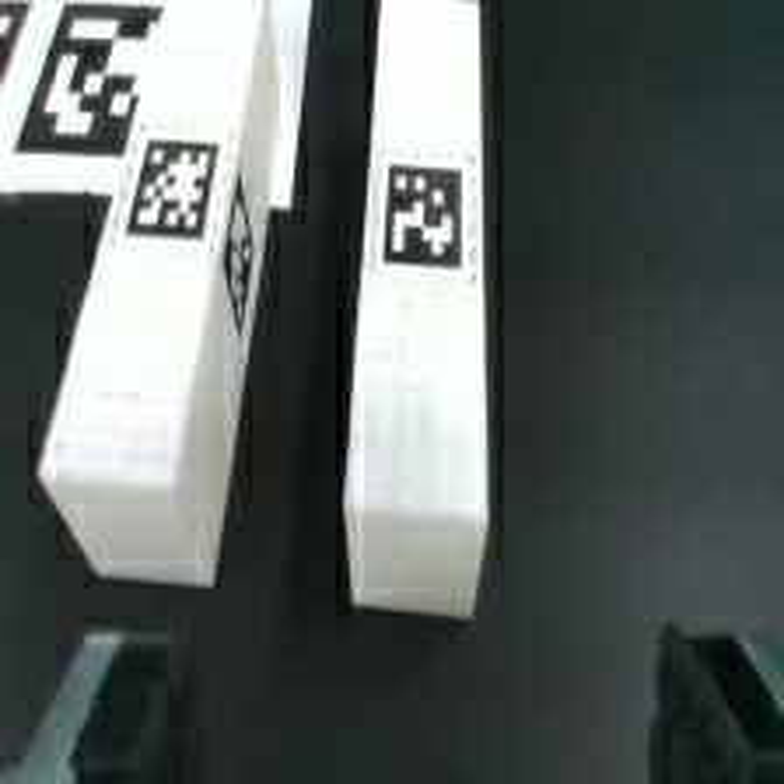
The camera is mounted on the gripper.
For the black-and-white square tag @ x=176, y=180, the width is 1.9 cm.
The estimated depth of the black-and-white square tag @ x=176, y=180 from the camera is 14.8 cm.
